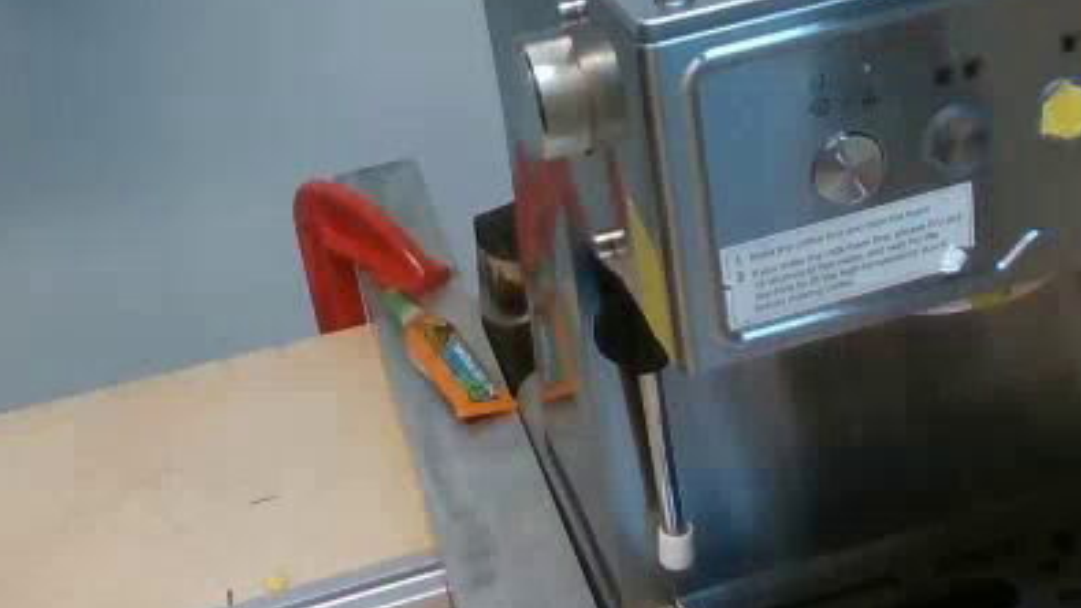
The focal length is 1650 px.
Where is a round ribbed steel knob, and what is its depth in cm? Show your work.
Location: (849, 162)
Edges: (849, 132), (849, 204)
Apparent size = 204 − 132 = 72 px
Physical size ≈ 1.9 cm
Distance from the camera = focal length × physical size / apparent size = 1650 × 1.9 / 72 = 43.5 cm
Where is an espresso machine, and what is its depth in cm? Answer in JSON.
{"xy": [940, 26], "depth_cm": 40.4}
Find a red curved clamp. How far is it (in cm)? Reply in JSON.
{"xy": [343, 225], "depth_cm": 87.8}
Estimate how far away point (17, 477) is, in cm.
83.8
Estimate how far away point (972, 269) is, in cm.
43.9
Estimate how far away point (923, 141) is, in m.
0.417
